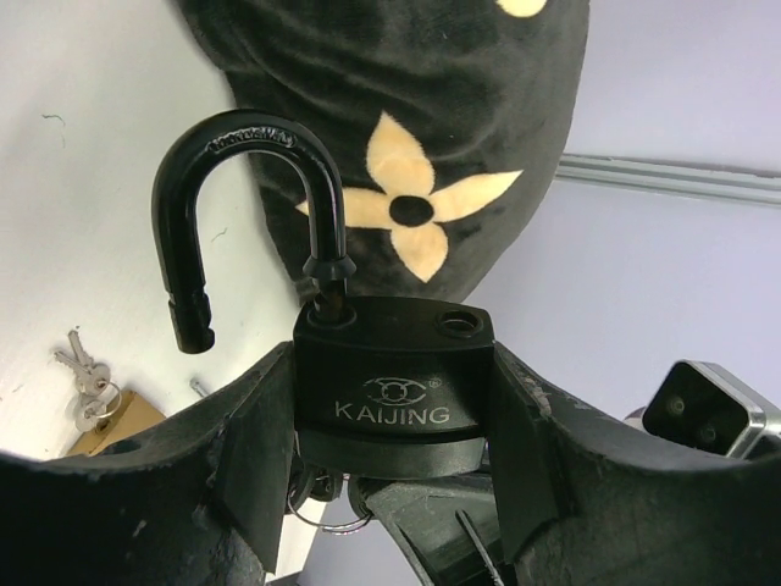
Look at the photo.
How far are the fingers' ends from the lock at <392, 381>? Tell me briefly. It's 1.0 inches.
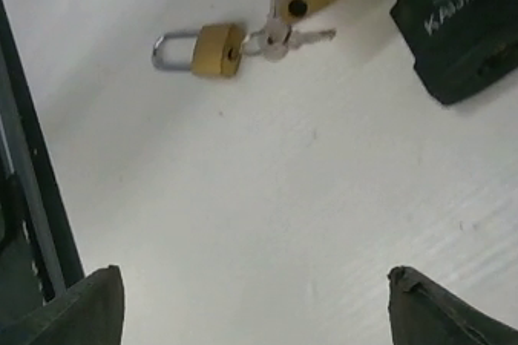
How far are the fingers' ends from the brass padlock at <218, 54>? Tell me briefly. It's 8.1 inches.
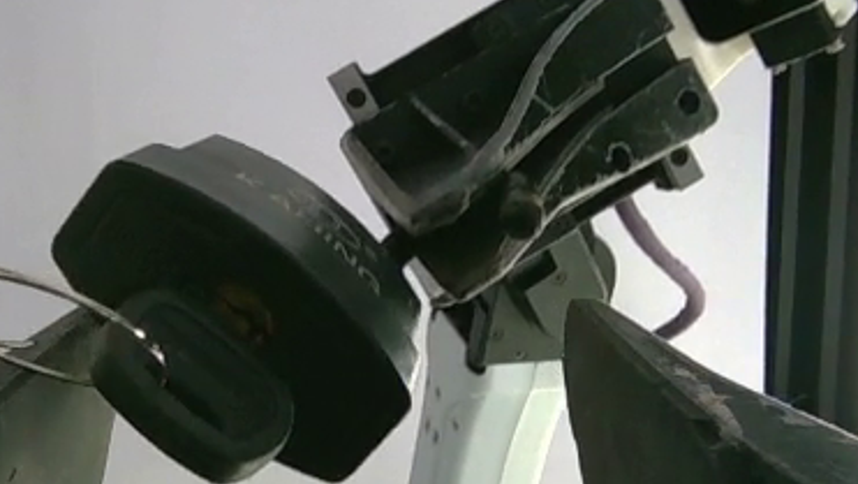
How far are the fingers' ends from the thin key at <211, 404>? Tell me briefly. It's 1.7 inches.
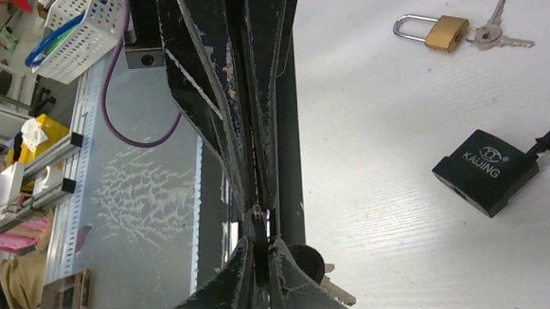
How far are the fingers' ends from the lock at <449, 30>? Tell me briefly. It's 11.7 inches.
